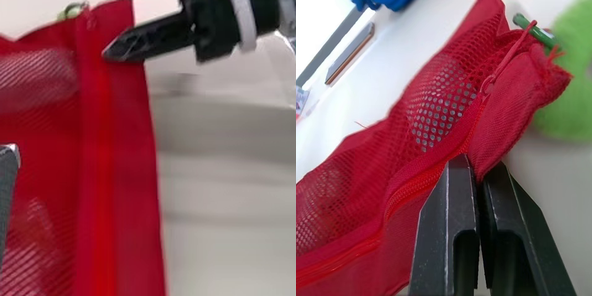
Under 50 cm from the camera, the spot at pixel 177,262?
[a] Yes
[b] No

a

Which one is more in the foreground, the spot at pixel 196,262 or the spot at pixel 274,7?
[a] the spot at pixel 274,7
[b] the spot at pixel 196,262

b

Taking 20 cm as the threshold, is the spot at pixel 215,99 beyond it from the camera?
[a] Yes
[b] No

a

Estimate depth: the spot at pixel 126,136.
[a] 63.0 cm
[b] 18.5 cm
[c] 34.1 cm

c

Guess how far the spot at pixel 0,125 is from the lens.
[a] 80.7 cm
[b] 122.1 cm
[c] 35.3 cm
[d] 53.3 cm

c

